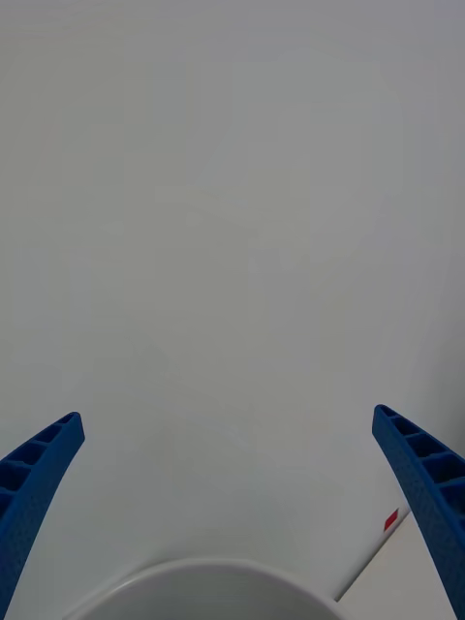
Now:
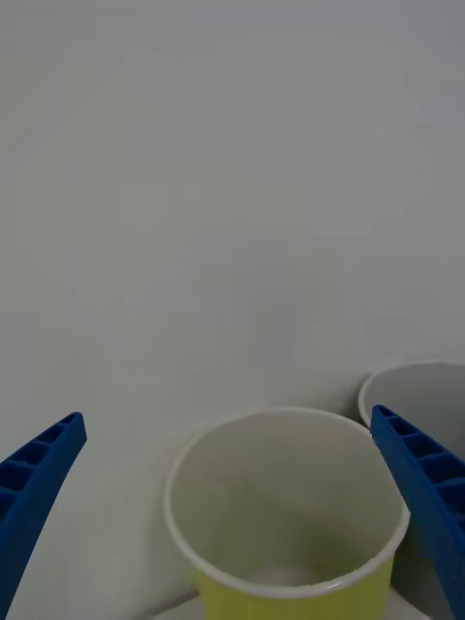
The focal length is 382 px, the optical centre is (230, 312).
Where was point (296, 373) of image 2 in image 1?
out of view
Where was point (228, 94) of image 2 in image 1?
out of view
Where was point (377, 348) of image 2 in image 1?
[46, 584]
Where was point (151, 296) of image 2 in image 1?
out of view
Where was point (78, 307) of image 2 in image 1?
out of view
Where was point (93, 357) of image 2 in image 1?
out of view
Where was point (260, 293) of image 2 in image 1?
out of view
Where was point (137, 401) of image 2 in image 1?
out of view
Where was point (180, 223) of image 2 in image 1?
out of view
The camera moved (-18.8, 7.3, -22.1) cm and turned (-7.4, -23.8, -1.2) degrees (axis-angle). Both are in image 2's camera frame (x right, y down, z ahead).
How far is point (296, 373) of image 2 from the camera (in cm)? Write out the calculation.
In image 1: out of view, so can't triangulate
Depth by eye ≈ 43.3 cm
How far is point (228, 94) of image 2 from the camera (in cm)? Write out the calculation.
In image 1: out of view, so can't triangulate
Depth by eye ≈ 32.9 cm
